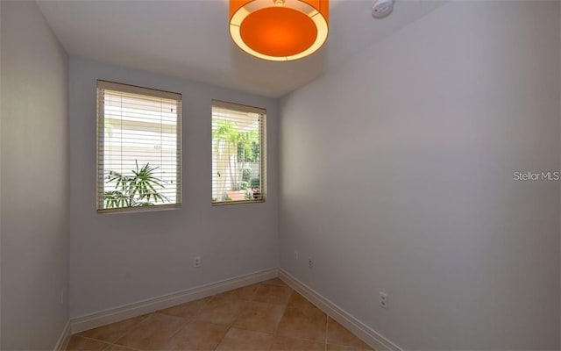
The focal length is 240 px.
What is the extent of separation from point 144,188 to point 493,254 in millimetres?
2878

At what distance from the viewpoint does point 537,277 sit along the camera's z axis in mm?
1189

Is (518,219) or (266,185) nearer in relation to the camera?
(518,219)

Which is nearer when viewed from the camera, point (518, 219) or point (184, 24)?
point (518, 219)

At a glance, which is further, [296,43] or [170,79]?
[170,79]

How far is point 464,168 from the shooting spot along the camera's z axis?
4.69 feet

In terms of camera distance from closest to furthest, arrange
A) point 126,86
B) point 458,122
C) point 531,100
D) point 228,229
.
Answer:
point 531,100 < point 458,122 < point 126,86 < point 228,229

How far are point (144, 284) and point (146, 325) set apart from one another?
15.3 inches

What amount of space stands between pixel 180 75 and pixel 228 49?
79 cm

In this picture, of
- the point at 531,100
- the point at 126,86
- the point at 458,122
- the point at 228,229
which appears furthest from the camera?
the point at 228,229

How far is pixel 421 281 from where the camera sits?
5.47ft

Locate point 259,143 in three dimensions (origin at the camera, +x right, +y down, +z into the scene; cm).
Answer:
(-30, -44, 326)

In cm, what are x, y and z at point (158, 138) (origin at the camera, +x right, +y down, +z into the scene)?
(-132, -40, 254)

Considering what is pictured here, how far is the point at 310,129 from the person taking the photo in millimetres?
2709

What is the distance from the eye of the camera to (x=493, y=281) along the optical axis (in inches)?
52.3

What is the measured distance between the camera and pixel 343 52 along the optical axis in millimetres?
2055

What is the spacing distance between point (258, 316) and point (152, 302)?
112 cm

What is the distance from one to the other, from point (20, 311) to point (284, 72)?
103 inches

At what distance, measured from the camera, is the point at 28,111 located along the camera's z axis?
1377 mm

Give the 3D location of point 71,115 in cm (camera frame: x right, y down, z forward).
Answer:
(-188, -54, 212)

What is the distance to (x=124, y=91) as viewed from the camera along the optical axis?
2346 millimetres

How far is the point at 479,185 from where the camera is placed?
137 cm

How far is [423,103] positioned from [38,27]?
259 centimetres
